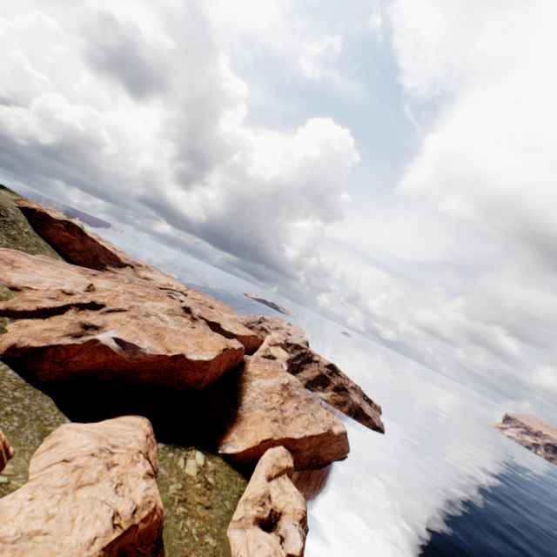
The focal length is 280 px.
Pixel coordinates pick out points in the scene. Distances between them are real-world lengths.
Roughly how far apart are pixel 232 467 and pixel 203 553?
514 inches

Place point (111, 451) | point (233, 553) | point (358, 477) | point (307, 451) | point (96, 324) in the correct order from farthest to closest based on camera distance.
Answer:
point (358, 477), point (307, 451), point (96, 324), point (233, 553), point (111, 451)

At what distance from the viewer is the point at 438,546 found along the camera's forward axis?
135ft

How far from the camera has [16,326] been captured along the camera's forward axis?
100ft

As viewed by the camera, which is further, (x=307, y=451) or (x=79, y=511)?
(x=307, y=451)

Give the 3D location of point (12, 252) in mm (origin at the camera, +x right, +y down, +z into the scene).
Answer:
(-40992, -3958, 42938)

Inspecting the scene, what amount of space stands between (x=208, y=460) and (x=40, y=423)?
60.4 ft

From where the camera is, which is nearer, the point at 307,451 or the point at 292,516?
the point at 292,516

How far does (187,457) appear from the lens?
31953 mm

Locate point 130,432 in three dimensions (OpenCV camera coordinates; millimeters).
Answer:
(-13920, 14410, 26125)

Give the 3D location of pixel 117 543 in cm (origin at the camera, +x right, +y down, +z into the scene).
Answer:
(-966, 1585, 1666)

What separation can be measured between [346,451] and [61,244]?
73.1 m

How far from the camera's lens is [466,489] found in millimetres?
64812

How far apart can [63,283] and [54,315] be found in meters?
10.4

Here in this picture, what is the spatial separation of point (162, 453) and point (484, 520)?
214 feet

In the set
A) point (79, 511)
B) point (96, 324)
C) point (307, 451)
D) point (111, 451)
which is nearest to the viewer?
point (79, 511)

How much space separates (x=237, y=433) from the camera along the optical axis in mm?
39938

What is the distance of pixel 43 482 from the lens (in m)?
18.0

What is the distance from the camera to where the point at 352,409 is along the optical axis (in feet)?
252

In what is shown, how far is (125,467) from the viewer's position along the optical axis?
69.9 feet

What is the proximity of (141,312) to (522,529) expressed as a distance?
88.0 meters

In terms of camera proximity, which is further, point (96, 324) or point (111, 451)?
point (96, 324)

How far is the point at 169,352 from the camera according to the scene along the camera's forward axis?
3725 cm
